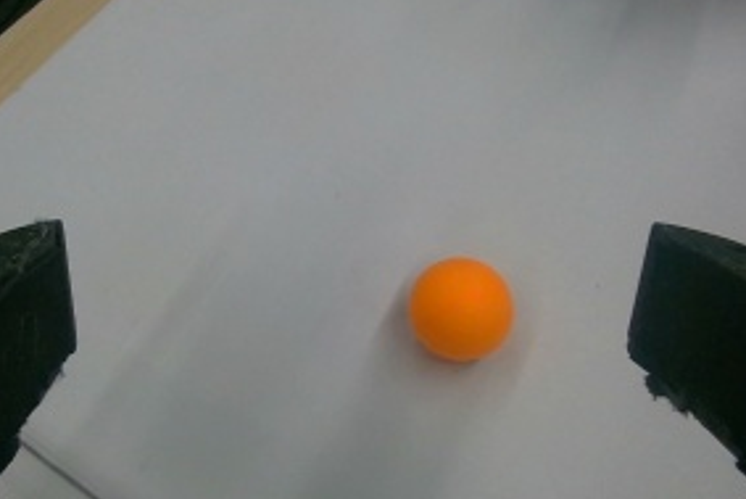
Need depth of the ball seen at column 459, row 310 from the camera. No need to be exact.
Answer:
8 inches.
